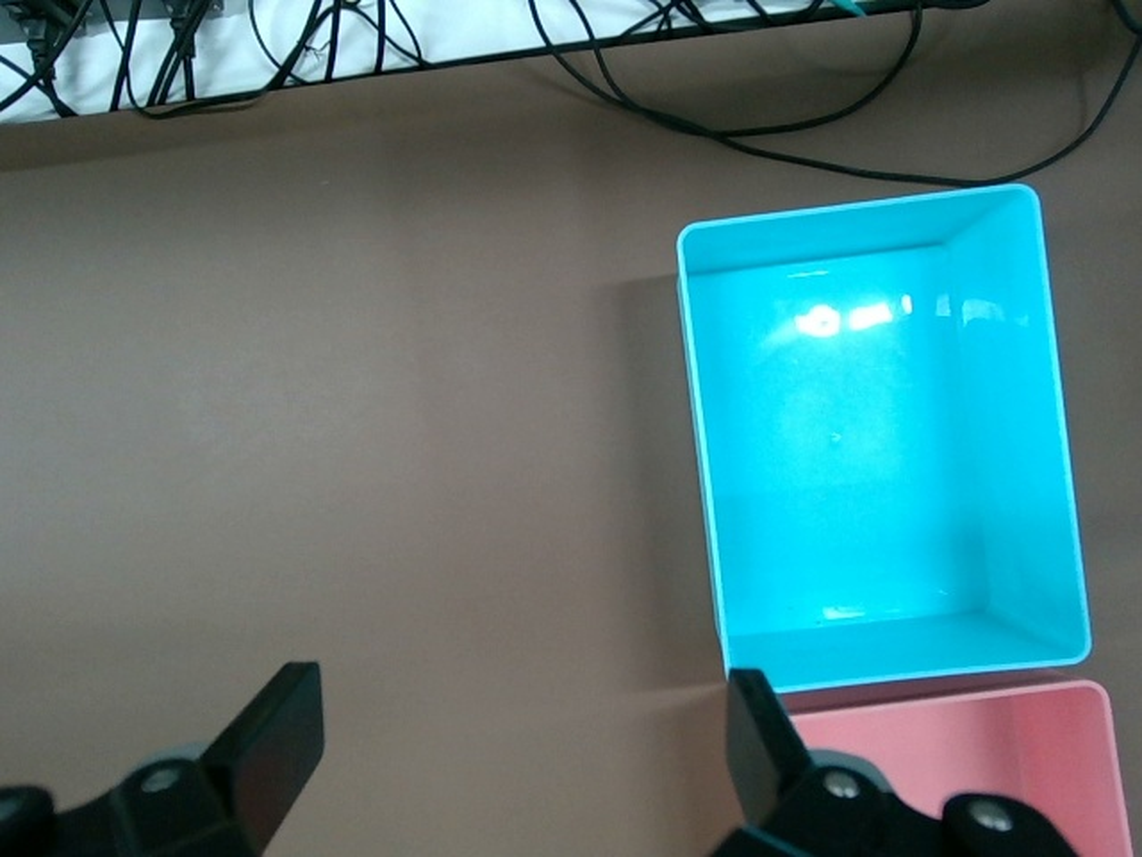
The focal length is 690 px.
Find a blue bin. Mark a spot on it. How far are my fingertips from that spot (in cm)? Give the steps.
Where the fingertips would meet: at (530, 683), depth ≈ 16.4 cm
Blue bin: at (875, 361), depth ≈ 55.8 cm
Ahead = object depth - fingertip depth = 55.8 - 16.4 = 39.4 cm
Right of the fingertips ≈ 25.4 cm
Down from the fingertips ≈ -11.6 cm
Distance = sqrt(ahead^2 + right^2 + down^2) = sqrt(39.4^2 + 25.4^2 + (-11.6)^2) = 48.3 cm
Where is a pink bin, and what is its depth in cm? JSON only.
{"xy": [1037, 745], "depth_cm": 52.1}
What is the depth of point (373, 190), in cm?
58.1
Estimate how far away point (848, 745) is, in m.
0.550
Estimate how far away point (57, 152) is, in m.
0.595
